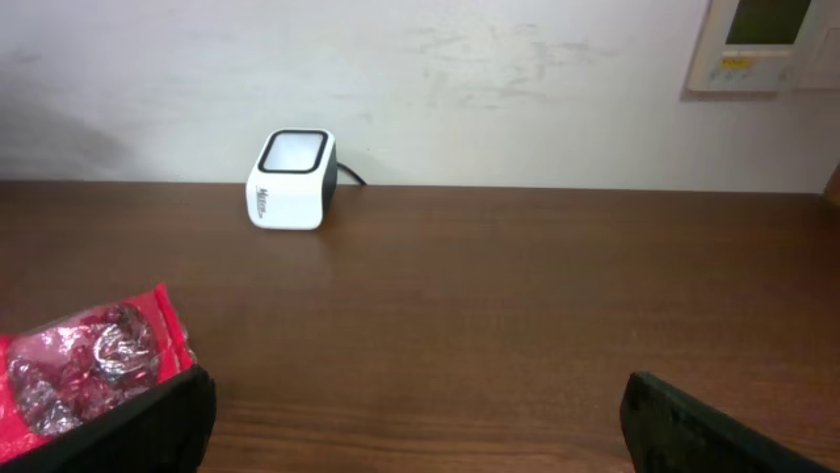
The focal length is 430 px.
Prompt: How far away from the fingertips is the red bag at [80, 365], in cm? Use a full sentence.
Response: From the fingertips, the distance to the red bag comes to 27.0 cm.

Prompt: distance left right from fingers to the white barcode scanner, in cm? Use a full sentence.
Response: The lateral move that lines the hand up with the white barcode scanner is 14.6 cm left.

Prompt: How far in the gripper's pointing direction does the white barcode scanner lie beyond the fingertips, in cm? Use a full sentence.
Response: Along the gripper's pointing direction, the white barcode scanner lies ahead of the fingertips by 39.1 cm.

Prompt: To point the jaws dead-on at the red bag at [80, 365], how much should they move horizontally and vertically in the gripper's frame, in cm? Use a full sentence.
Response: In the gripper's own frame, pointing the fingers straight at the red bag at [80, 365] calls for a shift of 20.9 cm left and 11.1 cm down.

